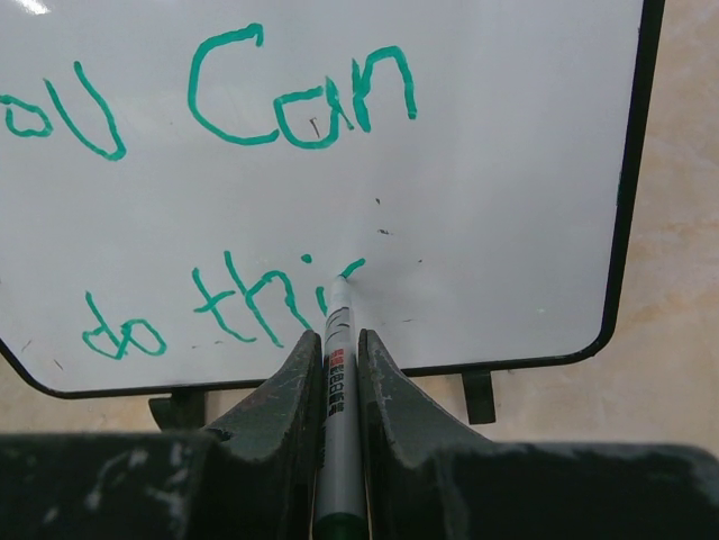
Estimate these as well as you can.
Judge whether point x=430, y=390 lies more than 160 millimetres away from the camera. Yep.
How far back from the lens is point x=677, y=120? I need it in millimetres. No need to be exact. Roughly 285 millimetres.
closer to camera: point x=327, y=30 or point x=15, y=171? Point x=327, y=30.
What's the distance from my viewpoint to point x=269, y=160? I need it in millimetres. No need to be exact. Roughly 180 millimetres.
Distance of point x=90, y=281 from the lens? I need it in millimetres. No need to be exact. Roughly 220 millimetres.
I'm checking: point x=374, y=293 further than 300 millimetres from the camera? Nope.
